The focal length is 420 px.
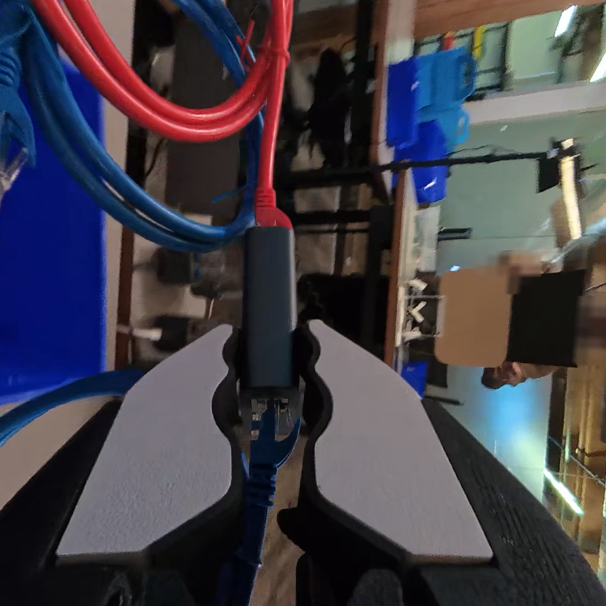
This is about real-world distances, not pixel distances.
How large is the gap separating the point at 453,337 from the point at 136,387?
5.137 ft

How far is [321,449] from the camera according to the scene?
0.259 ft

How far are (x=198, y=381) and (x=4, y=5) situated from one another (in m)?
0.106

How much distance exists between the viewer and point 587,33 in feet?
12.985

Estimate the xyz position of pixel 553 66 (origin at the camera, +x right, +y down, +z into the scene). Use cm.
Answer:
(210.4, -194.9, 401.5)

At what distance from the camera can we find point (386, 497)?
7.0cm

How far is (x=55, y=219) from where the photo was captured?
0.978 ft

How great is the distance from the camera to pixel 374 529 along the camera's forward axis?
64mm

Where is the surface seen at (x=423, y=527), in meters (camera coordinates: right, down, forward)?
(0.019, 0.037, 0.065)

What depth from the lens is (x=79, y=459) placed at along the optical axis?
73 millimetres

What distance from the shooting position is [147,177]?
0.522 metres

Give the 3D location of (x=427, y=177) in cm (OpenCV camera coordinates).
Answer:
(53.7, -52.5, 198.0)

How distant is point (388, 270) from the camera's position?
69.18 inches

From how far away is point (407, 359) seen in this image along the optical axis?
2119 millimetres
